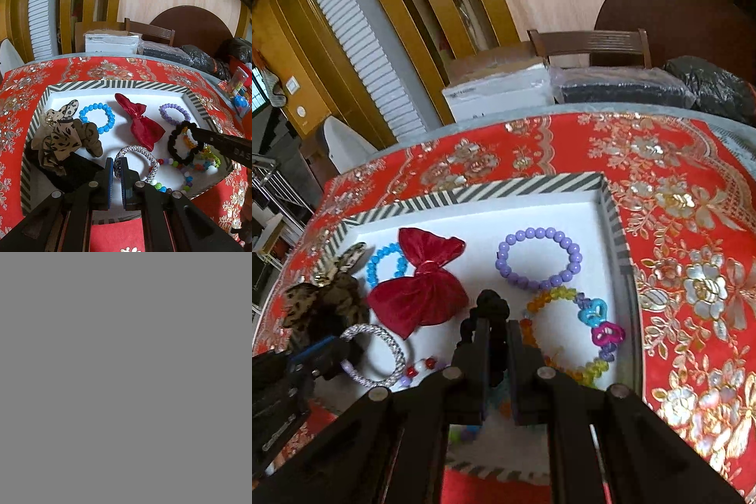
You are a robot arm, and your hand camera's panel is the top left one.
**Question:** Find the distance between the red velvet bow near column 140, row 124 and the camera. No need to be exact.
**Answer:** About 16 cm.

**Question:** Is the spot at pixel column 216, row 106 at a shallower depth than the black ruffled scrunchie near column 184, row 143?
**Answer:** No.

**Question:** What's the 3D distance the red velvet bow near column 140, row 124 to the black ruffled scrunchie near column 184, row 143? No need to be exact.
**Answer:** About 10 cm.

